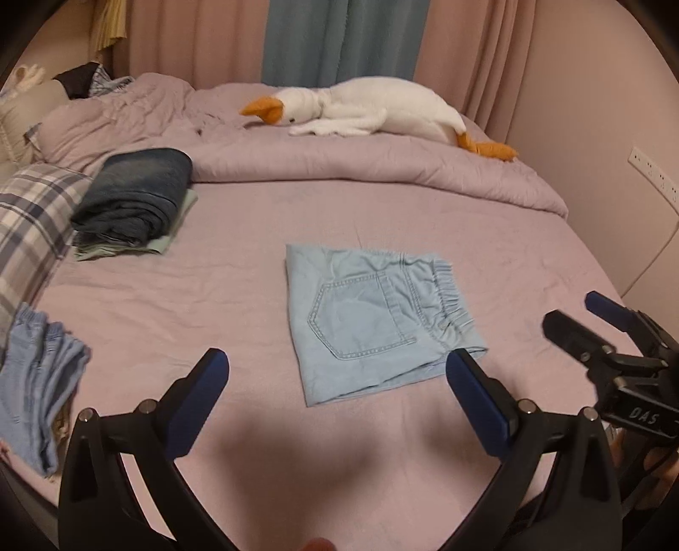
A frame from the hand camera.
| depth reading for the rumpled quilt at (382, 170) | 56 cm |
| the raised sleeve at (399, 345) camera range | not in this picture |
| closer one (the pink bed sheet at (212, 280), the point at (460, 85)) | the pink bed sheet at (212, 280) |
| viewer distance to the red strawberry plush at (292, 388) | not in frame |
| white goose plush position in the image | (374, 110) |
